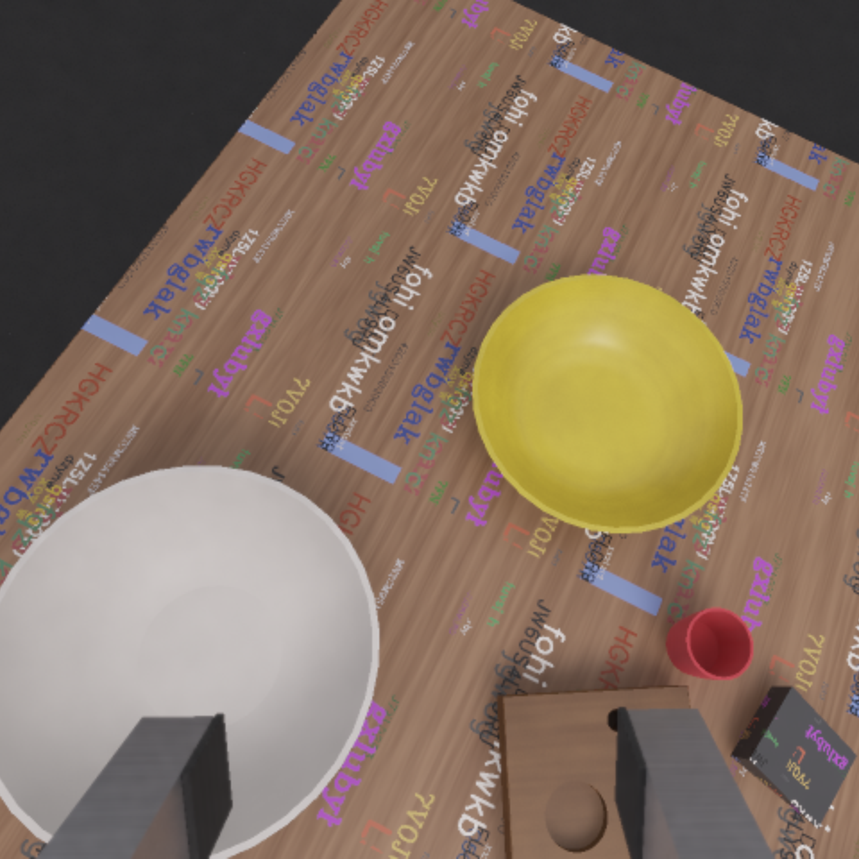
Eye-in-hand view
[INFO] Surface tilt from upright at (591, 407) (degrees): 90°
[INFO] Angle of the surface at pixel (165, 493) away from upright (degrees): 24°
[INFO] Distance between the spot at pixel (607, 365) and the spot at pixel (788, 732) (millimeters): 219 millimetres
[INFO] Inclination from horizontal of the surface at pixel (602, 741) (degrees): 0°
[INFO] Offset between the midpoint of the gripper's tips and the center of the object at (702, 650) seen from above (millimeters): 158 millimetres
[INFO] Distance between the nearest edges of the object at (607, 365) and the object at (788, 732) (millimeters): 101 millimetres
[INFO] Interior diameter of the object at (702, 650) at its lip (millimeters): 32 millimetres
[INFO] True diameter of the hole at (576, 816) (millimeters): 30 millimetres
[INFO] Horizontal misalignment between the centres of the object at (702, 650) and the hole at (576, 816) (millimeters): 106 millimetres
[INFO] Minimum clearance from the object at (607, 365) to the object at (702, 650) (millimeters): 45 millimetres
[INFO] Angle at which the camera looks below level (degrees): 71°
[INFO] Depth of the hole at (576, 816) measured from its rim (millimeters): 7 millimetres
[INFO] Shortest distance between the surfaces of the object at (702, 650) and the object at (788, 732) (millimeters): 29 millimetres
